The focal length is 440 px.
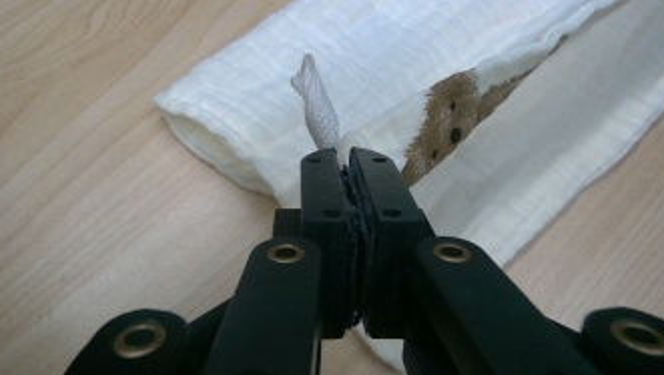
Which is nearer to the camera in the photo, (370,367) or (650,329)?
(650,329)

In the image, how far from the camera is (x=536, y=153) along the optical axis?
7.13 inches

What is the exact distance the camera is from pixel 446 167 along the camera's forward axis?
0.175 metres

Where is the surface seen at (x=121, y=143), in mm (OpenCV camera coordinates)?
(-84, -18, 170)

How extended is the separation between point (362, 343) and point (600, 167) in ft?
0.399

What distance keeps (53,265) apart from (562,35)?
0.770 ft

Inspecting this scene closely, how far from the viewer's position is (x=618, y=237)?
167mm

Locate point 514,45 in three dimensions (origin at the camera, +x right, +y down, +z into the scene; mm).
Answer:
(83, -65, 203)

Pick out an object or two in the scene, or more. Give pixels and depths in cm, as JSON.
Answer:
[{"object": "cloth", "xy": [410, 63], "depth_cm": 19.8}]

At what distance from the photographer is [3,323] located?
13.7 centimetres

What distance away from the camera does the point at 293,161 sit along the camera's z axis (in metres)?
0.167

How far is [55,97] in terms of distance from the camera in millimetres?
178

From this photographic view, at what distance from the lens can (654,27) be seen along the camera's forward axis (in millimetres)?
219

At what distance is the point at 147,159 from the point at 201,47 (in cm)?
6.1

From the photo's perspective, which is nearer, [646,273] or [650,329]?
[650,329]

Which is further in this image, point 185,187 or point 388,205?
point 185,187

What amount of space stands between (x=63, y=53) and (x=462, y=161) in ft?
0.589

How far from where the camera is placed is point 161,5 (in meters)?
0.206
